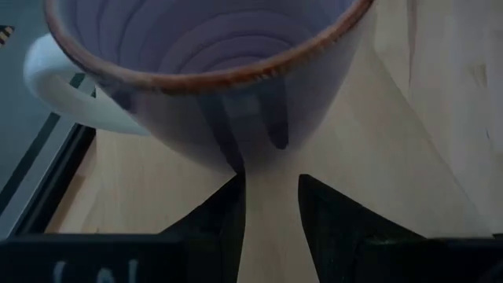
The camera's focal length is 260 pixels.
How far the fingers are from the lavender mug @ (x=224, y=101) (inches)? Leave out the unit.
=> 2.4
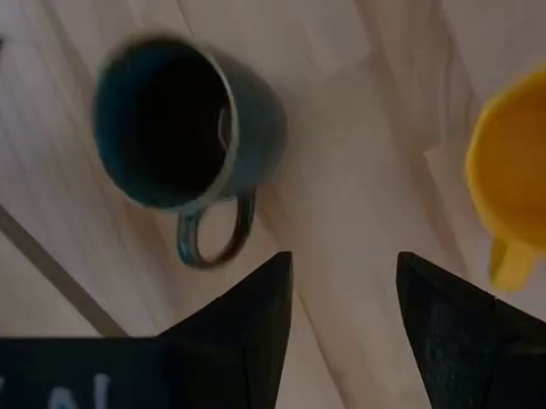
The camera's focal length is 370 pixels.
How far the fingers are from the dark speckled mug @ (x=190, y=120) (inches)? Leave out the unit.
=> 8.8
